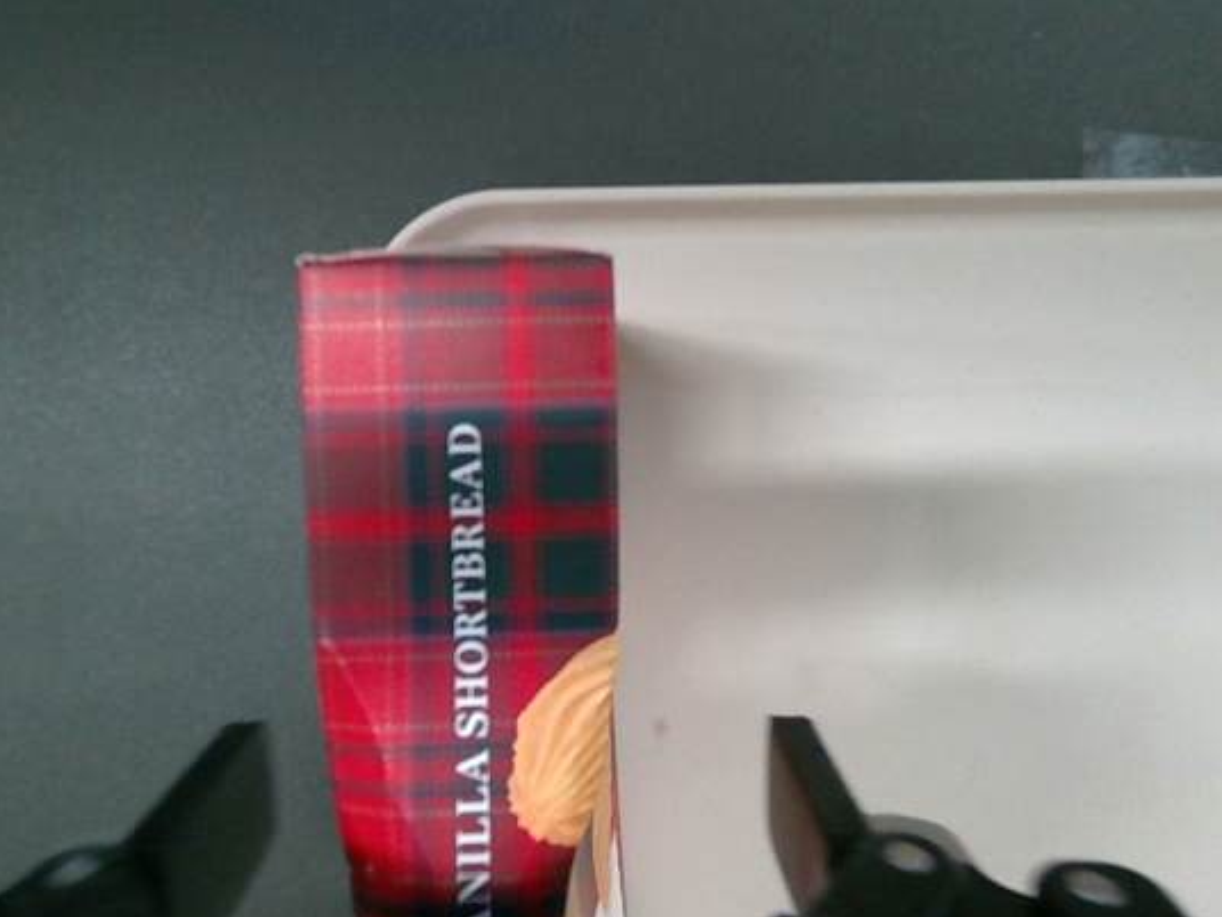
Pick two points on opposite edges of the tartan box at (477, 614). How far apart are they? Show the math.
Physical size ≈ 3.7 cm
Opposite edges: (313, 618), (614, 612)
Size in pixels = √((614 − 313)² + (618 − 612)²) = 301 px
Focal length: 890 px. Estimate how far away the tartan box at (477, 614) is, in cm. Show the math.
Distance = focal length × physical size / size in pixels = 890 × 3.7 / 301 = 10.9 cm
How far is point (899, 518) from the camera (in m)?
0.218
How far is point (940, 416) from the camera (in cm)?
21.8
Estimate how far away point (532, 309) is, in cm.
11.0
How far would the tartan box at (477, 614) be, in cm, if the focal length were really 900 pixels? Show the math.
Distance = focal length × physical size / size in pixels = 900 × 3.7 / 301 = 11.1 cm
